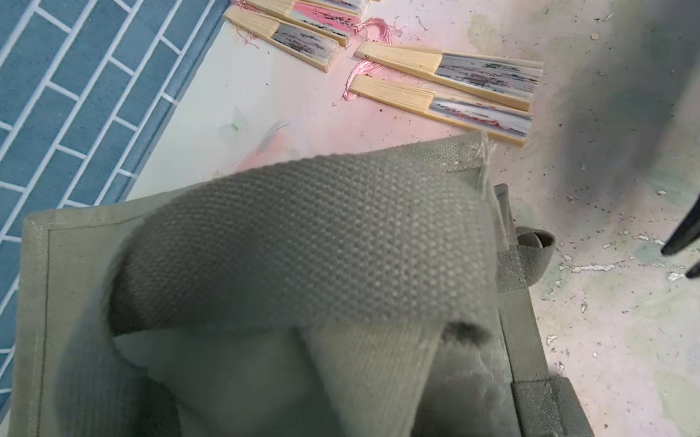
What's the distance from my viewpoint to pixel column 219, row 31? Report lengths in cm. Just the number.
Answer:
54.2
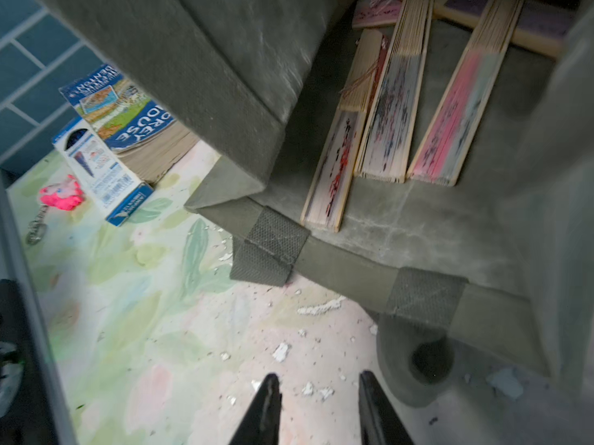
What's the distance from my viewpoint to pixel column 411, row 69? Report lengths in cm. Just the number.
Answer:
20.3
